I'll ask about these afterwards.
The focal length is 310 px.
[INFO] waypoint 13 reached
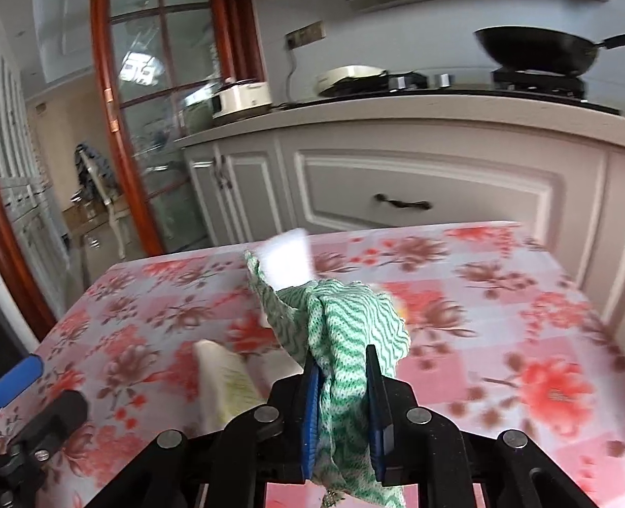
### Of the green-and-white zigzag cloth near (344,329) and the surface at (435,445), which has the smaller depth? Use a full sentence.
The green-and-white zigzag cloth near (344,329) and the surface at (435,445) differ in depth, and the closer of them is the surface at (435,445).

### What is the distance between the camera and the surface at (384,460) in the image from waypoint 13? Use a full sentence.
From the lens, the surface at (384,460) in the image from waypoint 13 is about 2.5 in away.

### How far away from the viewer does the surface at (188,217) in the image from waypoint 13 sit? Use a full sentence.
The camera is separated from the surface at (188,217) in the image from waypoint 13 by 65.8 in.

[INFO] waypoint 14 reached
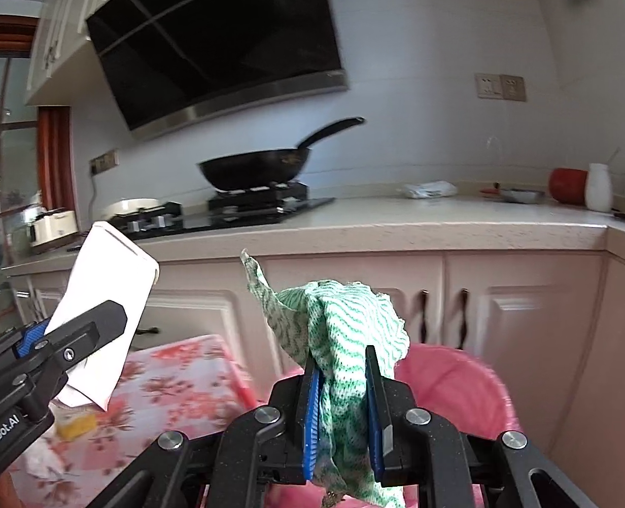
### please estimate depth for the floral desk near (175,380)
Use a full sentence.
From where the picture was taken, the floral desk near (175,380) is about 17.4 in away.

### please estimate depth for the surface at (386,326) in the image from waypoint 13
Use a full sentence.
The surface at (386,326) in the image from waypoint 13 is at a depth of 5.3 in.

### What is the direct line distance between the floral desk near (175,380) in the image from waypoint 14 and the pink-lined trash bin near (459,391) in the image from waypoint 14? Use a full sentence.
The straight-line distance between the floral desk near (175,380) in the image from waypoint 14 and the pink-lined trash bin near (459,391) in the image from waypoint 14 is 16.5 in.

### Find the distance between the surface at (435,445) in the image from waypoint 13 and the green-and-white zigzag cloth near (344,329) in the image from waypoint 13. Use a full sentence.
A straight line from the surface at (435,445) in the image from waypoint 13 to the green-and-white zigzag cloth near (344,329) in the image from waypoint 13 would be 2.1 in long.

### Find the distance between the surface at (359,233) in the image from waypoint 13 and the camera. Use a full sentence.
The camera sees the surface at (359,233) in the image from waypoint 13 at a depth of 18.9 in.

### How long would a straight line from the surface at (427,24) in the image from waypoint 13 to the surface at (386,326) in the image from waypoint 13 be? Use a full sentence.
The estimated distance from the surface at (386,326) in the image from waypoint 13 to the surface at (427,24) in the image from waypoint 13 is 45.0 in.

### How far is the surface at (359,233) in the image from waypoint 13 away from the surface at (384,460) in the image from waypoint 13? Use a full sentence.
Taking depth into account, the surface at (359,233) in the image from waypoint 13 and the surface at (384,460) in the image from waypoint 13 are 16.9 in apart.

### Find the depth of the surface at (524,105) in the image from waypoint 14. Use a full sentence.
The surface at (524,105) in the image from waypoint 14 appears at a camera distance of 30.4 in.

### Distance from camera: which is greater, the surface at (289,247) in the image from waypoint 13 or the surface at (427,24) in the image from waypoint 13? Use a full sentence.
Between the surface at (289,247) in the image from waypoint 13 and the surface at (427,24) in the image from waypoint 13, the greater distance from the camera belongs to the surface at (427,24) in the image from waypoint 13.

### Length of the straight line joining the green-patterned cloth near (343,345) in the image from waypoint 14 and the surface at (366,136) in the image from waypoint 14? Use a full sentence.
Taking depth into account, the green-patterned cloth near (343,345) in the image from waypoint 14 and the surface at (366,136) in the image from waypoint 14 are 38.2 in apart.

